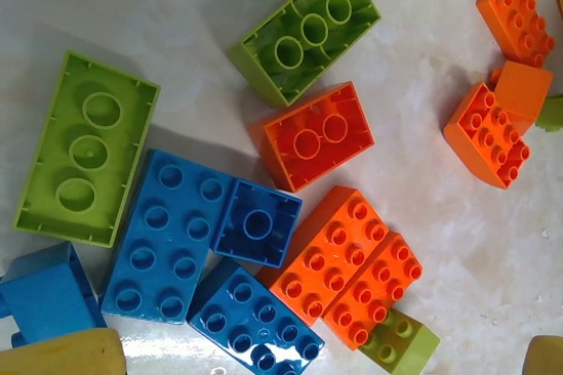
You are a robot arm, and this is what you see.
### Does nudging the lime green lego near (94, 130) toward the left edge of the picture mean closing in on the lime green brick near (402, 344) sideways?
No

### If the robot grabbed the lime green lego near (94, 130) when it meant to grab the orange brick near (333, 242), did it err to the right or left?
Left

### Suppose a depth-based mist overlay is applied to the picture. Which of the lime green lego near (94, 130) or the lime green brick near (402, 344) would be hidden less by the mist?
The lime green lego

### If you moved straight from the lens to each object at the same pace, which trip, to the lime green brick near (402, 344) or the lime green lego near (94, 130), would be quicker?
The lime green lego

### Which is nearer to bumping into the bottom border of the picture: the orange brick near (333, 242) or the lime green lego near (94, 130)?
The orange brick

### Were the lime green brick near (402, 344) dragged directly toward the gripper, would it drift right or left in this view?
Left

